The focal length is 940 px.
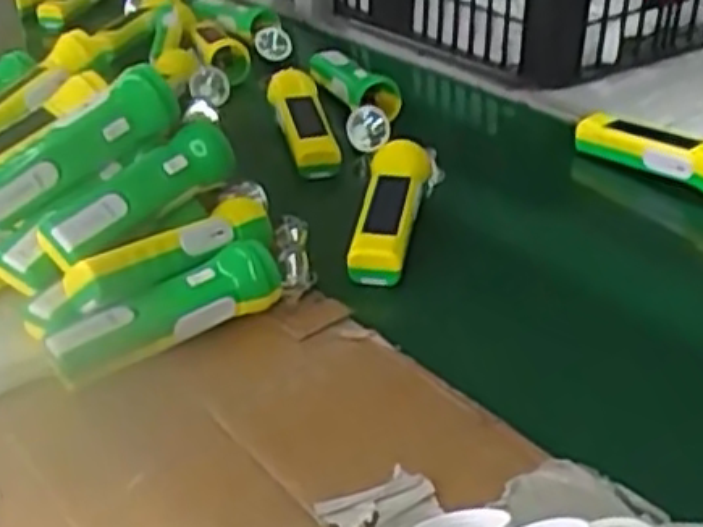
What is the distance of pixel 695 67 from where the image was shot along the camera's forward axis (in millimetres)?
1098

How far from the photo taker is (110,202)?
644mm

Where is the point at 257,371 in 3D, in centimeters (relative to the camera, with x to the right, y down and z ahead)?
(-6.2, 7.1, 62.3)

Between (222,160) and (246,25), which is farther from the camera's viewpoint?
(246,25)

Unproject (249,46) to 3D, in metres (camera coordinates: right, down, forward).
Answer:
(-0.122, -0.261, 1.124)

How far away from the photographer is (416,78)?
3.865ft

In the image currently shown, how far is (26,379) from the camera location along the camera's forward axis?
0.598 metres

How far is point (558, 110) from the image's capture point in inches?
39.80

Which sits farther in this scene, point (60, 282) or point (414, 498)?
point (60, 282)

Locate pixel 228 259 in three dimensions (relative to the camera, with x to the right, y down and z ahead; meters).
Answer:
(-0.086, -0.003, 0.658)

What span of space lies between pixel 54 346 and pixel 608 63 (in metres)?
0.738

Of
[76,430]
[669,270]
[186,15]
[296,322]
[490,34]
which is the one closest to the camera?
[76,430]

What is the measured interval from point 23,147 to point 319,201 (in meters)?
0.319

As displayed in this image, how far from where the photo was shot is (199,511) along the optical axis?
20.24 inches

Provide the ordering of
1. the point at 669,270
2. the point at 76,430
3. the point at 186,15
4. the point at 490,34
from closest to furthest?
the point at 76,430 < the point at 669,270 < the point at 490,34 < the point at 186,15

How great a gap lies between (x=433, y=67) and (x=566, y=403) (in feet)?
1.560

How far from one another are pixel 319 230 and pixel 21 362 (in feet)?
1.234

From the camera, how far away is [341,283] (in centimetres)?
73.2

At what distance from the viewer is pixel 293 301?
0.687 m

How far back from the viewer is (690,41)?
1163mm

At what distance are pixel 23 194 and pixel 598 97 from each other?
0.636 meters

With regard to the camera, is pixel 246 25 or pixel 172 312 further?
pixel 246 25

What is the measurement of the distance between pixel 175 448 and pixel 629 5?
769mm
